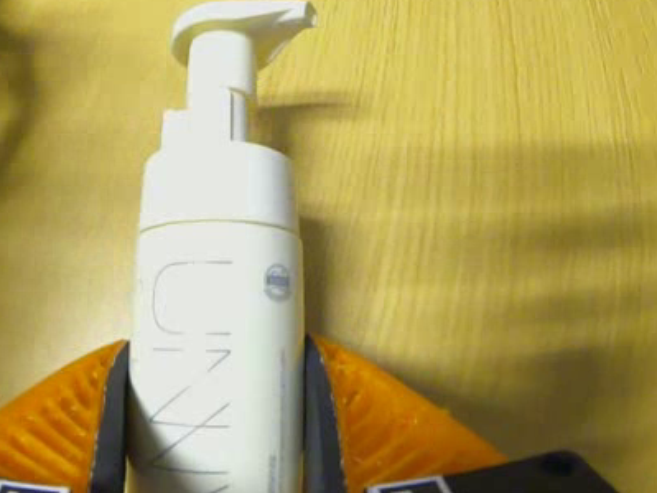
What's the camera depth reading for the yellow table located at 563,23? No need to be exact.
25 cm
How far does pixel 25,272 lie from the point of view of this shot? No need to be exact.
20 cm
How far from the camera would you say the white pump bottle located at 219,319 is? No need to be exact.
12 cm
Where along the depth axis is pixel 111,103, counting from the camera? No need to be exact.
23 cm
